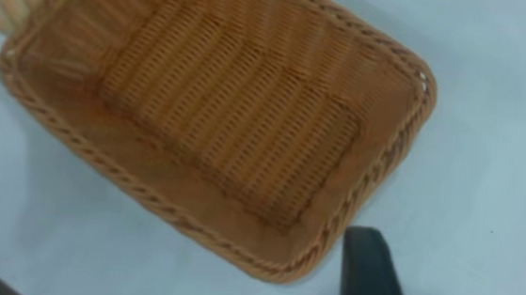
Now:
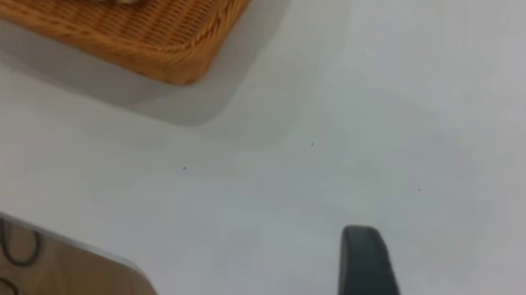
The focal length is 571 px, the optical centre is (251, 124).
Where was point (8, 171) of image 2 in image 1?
out of view
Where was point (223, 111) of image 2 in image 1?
[318, 274]
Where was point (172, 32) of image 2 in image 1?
[277, 170]
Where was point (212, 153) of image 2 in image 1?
out of view
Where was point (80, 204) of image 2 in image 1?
out of view
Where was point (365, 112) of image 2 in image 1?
out of view
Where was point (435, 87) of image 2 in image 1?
out of view
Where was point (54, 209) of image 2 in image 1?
out of view
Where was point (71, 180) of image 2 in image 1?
out of view
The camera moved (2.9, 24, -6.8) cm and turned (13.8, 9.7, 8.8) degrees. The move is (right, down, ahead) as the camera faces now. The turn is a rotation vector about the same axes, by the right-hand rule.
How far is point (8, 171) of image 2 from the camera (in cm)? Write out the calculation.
Match in image 1: out of view, so can't triangulate
Estimated depth ≈ 46.9 cm
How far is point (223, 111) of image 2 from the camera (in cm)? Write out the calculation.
Match in image 1: (318, 274)
Lens distortion: small
Corrected for the turn = (318, 274) rotated by (-13.8, -9.7, -8.8) degrees = (258, 426)
Shift in y = 426 - 111 = 315 px
Pixels from centre = 426 - 124 = 302 px
Depth = (focal length * move down - pixels from centre * move ahead) / shift = (571 * 24 - 302 * (-6.8)) / 315 = (13704 - (-2053.6)) / 315 = 15757.6 / 315 = 50.0 cm
